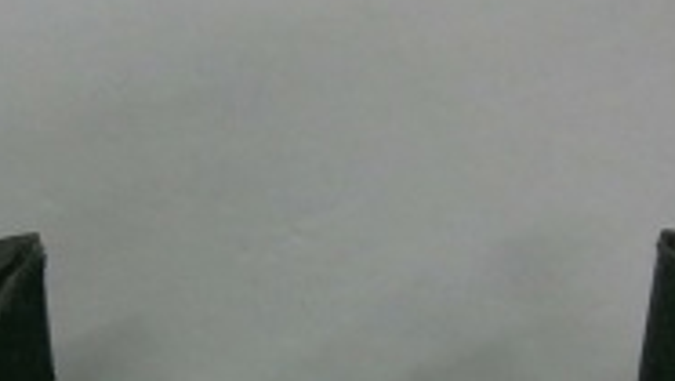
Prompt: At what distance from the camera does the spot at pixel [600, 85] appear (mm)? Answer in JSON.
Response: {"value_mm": 152}

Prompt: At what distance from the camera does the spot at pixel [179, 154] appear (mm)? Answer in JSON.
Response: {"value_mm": 129}

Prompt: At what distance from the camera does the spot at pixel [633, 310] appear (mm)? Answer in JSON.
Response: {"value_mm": 129}

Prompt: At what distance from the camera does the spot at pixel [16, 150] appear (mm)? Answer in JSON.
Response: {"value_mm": 124}

